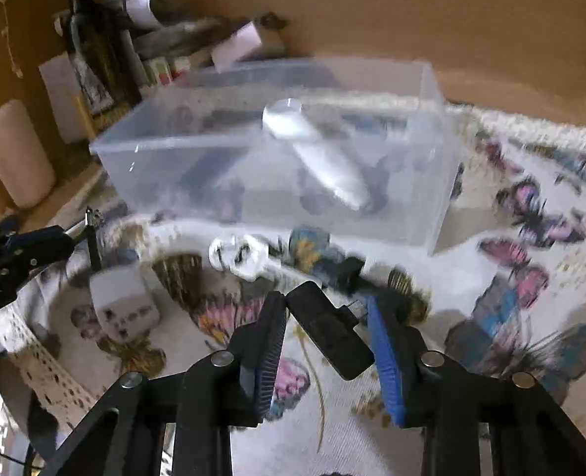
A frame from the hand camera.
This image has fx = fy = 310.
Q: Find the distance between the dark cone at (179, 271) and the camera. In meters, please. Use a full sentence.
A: The dark cone at (179, 271) appears at a camera distance of 0.170 m.
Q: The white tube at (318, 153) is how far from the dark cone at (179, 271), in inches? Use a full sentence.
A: Taking depth into account, the dark cone at (179, 271) and the white tube at (318, 153) are 4.0 in apart.
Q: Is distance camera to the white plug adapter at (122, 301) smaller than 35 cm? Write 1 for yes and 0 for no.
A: 1
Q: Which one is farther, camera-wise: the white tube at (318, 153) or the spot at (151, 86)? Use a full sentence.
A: Checking the white tube at (318, 153) against the spot at (151, 86), the farther from the camera turns out to be the spot at (151, 86).
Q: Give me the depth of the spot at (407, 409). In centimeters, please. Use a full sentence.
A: The spot at (407, 409) has a depth from the camera of 6.0 cm.
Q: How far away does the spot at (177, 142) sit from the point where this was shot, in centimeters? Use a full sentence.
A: Along the camera's viewing axis, the spot at (177, 142) is 16.9 cm out.
